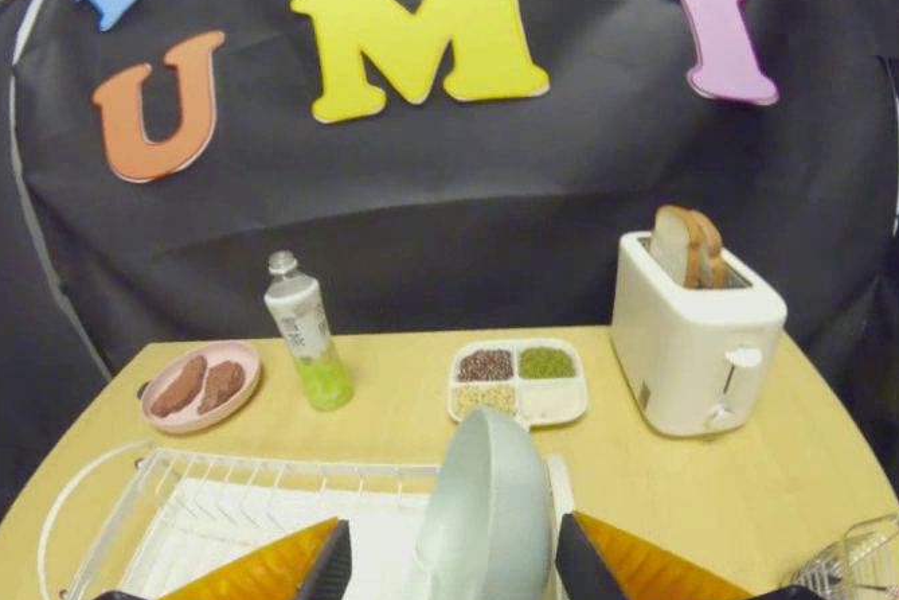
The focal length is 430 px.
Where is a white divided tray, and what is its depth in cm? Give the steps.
Location: (518, 380)
Edges: (448, 383), (587, 383)
Size in the image = 587 - 448 = 139 px
Actual size ≈ 17.8 cm
Depth = focal length * actual size / size in the image = 430 * 17.8 / 139 = 55.1 cm
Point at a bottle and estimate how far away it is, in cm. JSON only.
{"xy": [308, 332], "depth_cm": 46.7}
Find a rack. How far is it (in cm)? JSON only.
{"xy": [217, 506], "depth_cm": 37.9}
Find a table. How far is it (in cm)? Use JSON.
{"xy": [729, 494], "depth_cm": 36.1}
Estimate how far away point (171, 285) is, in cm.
68.3
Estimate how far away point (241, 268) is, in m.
0.67
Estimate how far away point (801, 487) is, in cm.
34.1
